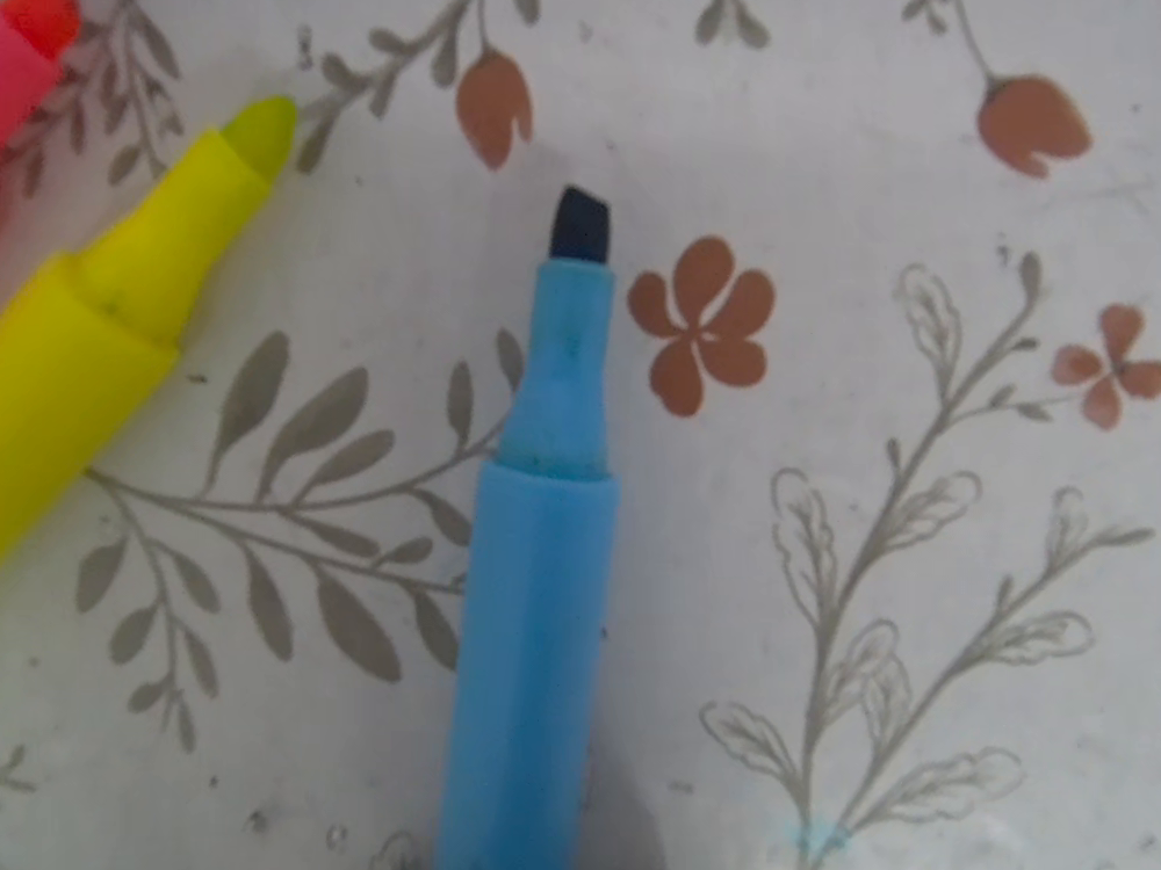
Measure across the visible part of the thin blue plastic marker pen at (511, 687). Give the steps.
Real size ≈ 1.4 cm
Edge pixels: (458, 682), (593, 697)
Apparent size = √((593 − 458)² + (697 − 682)²) = 136 px
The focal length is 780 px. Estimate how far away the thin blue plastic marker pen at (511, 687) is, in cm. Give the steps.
Depth = focal length × real size / apparent size = 780 × 1.4 / 136 = 8.0 cm
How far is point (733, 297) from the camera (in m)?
0.086
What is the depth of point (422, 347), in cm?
8.7
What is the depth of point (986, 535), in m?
0.089
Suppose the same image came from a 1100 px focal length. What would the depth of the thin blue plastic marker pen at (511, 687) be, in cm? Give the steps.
Depth = focal length × real size / apparent size = 1100 × 1.4 / 136 = 11.3 cm
